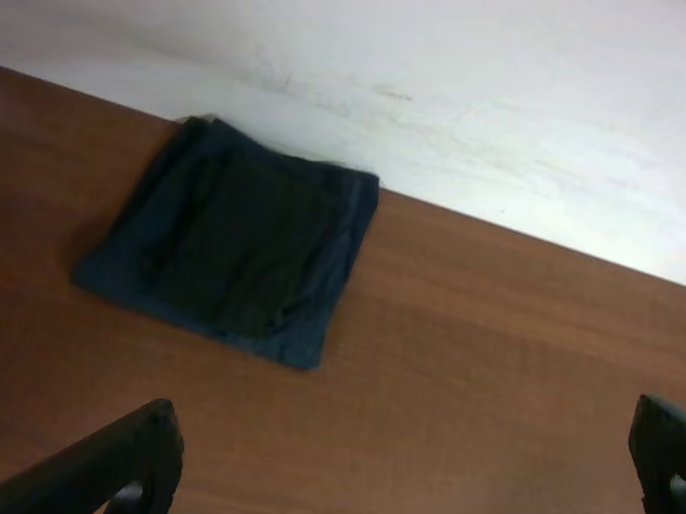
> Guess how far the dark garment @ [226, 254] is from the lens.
Approx. 48.9 cm
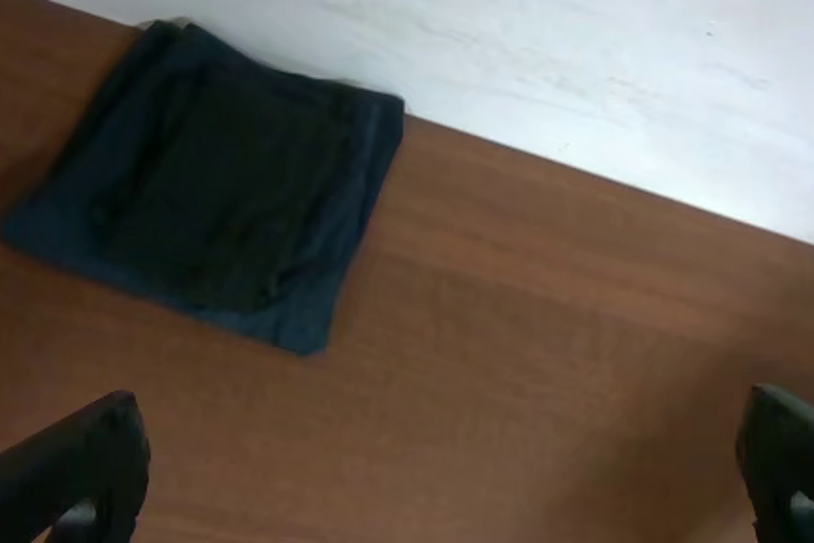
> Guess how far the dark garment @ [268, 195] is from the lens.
Approx. 50.3 cm
